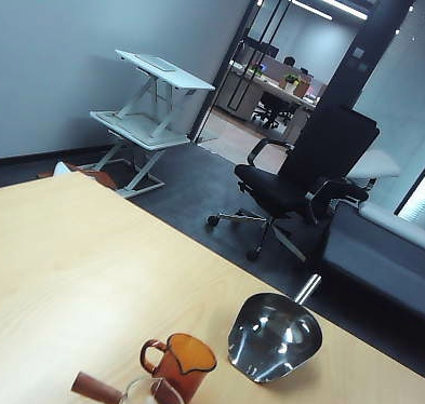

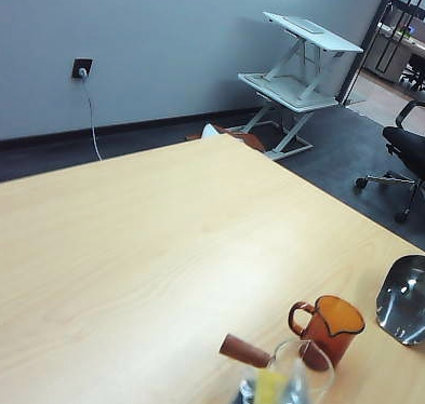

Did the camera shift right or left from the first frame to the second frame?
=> left
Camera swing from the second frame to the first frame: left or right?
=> right
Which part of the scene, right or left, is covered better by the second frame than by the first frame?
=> left
